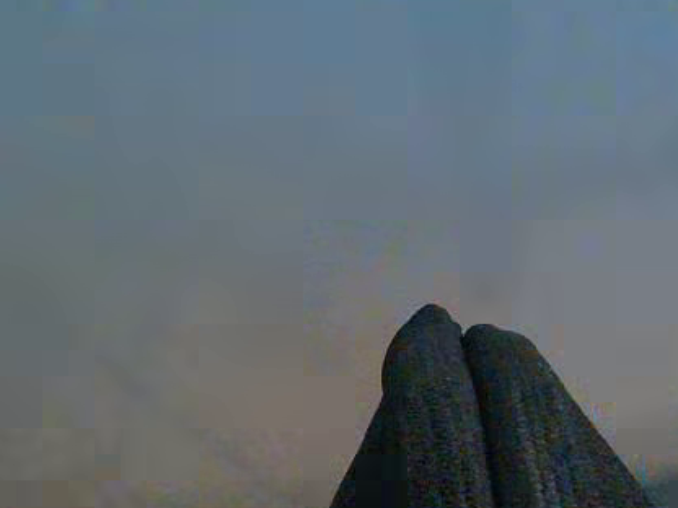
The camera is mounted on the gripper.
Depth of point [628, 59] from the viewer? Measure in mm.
203 mm from the camera.
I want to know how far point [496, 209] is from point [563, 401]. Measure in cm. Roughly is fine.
About 20 cm, straight-line.
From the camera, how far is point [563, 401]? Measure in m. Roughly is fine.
It's 0.07 m away.
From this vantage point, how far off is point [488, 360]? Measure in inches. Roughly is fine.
Close to 3 in.
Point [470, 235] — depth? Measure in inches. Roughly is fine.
Estimated at 11 in.
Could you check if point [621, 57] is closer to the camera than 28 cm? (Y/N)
Y
